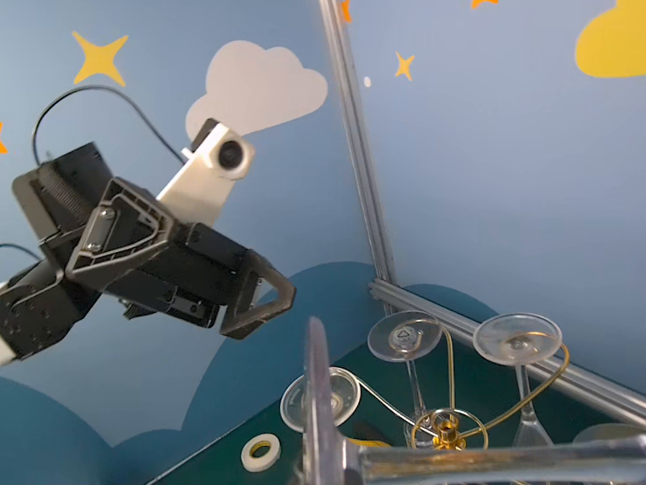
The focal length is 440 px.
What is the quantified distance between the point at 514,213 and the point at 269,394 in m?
0.629

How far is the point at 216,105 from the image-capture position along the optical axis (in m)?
0.843

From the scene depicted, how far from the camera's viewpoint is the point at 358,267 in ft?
3.531

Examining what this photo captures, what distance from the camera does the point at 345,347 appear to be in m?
1.092

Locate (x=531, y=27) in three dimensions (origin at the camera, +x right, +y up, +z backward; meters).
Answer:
(0.271, 0.261, -0.590)

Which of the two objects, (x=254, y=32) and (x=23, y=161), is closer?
(x=23, y=161)

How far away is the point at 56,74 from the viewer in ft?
2.312

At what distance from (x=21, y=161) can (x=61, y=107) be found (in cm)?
10.2

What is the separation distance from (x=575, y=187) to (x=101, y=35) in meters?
0.763

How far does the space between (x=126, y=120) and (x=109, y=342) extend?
0.376 meters

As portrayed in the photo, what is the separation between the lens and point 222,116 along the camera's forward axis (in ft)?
2.799

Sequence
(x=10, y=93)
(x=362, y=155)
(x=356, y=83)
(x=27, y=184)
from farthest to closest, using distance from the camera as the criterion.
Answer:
(x=362, y=155) → (x=356, y=83) → (x=10, y=93) → (x=27, y=184)

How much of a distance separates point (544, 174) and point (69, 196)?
1.987 ft

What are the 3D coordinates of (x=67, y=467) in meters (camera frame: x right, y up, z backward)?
(-0.477, -0.390, -0.805)

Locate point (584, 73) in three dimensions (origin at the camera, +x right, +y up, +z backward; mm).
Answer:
(320, 193, -555)

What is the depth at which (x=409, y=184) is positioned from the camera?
90.2 cm

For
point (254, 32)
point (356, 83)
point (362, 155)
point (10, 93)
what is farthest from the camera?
point (362, 155)

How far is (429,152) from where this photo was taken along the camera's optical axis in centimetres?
82.5

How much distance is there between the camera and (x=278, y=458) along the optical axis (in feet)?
2.660

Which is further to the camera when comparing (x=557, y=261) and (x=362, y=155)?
(x=362, y=155)

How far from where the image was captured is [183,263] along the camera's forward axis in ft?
1.036

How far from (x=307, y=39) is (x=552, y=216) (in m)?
0.570

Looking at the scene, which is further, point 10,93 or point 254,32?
point 254,32
